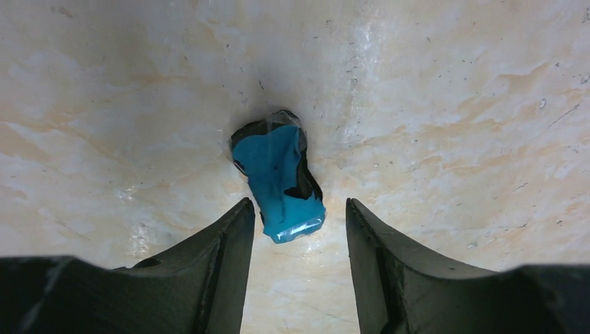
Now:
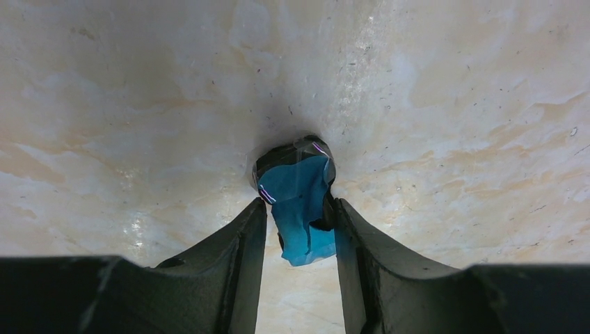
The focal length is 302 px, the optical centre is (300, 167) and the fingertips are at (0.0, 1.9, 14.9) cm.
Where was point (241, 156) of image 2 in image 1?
[217, 132]
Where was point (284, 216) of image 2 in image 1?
[261, 187]
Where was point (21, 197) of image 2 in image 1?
[11, 177]
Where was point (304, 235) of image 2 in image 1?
[280, 205]
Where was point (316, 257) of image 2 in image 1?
[297, 233]
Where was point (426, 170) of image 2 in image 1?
[400, 145]
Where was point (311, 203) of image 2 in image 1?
[284, 172]
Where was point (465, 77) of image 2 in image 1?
[426, 49]
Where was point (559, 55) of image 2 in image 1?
[515, 25]
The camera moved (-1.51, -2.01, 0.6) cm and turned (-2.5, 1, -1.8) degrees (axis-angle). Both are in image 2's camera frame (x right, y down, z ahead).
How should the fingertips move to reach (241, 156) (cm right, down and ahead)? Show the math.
Match in image 1: (217, 132)
Lens distortion: small
Without the rotation = (217, 132) rotated by (2.5, -1, 1.8) degrees = (212, 116)
Shift in y = 116 - 156 = -40 px
Pixels from centre = 116 - 167 = -51 px
Depth = (focal length × move down - pixels from centre × move ahead) / shift = (302 × (-2.01) - (-51) × 0.6) / (-40) = (-607.02 - (-30.6)) / (-40) = -576.42 / (-40) = 14.4 cm
Right of the camera = (x - centre x) × depth / focal length = (241 - 300) × 14.4 / 302 = -2.8 cm
Down from the camera = (y - centre y) × depth / focal length = (156 - 167) × 14.4 / 302 = -0.5 cm
Offset = (right, down, depth) - fingertips = (-2.8, -0.5, 14.4) - (0.0, 1.9, 14.9) = (-2.8, -2.4, -0.5) cm
Between the fingers? no
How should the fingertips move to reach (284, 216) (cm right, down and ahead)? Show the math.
Match in image 1: (261, 187)
Lens distortion: small
Without the rotation = (261, 187) rotated by (2.5, -1, 1.8) degrees = (255, 173)
Shift in y = 173 - 216 = -43 px
Pixels from centre = 173 - 167 = 6 px
Depth = (focal length × move down - pixels from centre × move ahead) / shift = (302 × (-2.01) - 6 × 0.6) / (-43) = (-607.02 - 3.6) / (-43) = -610.62 / (-43) = 14.2 cm
Right of the camera = (x - centre x) × depth / focal length = (284 - 300) × 14.2 / 302 = -0.8 cm
Down from the camera = (y - centre y) × depth / focal length = (216 - 167) × 14.2 / 302 = 2.3 cm
Offset = (right, down, depth) - fingertips = (-0.8, 2.3, 14.2) - (0.0, 1.9, 14.9) = (-0.8, 0.4, -0.7) cm
Between the fingers? yes
